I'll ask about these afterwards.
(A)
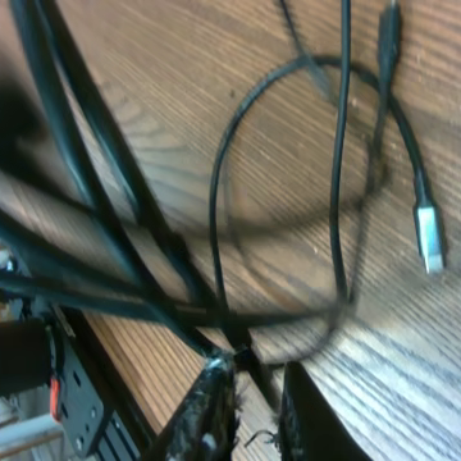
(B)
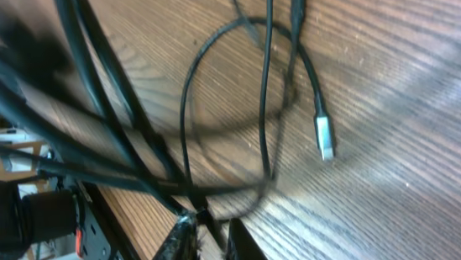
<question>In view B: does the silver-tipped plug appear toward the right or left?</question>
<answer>Right</answer>
